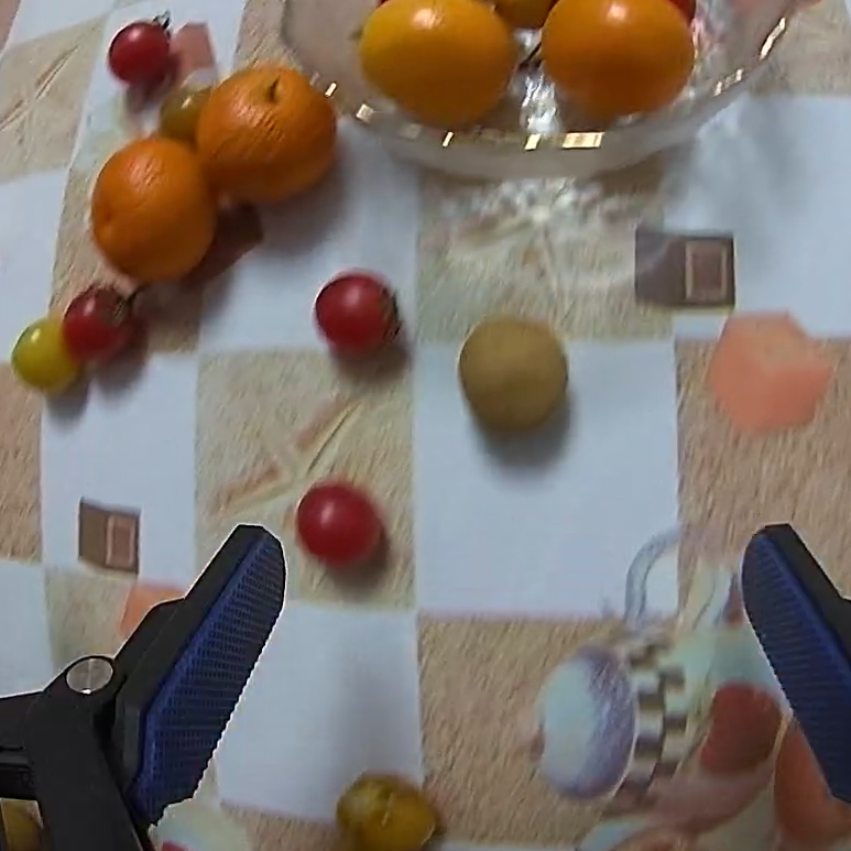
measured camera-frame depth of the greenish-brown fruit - 141 mm.
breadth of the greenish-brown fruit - 23 mm.
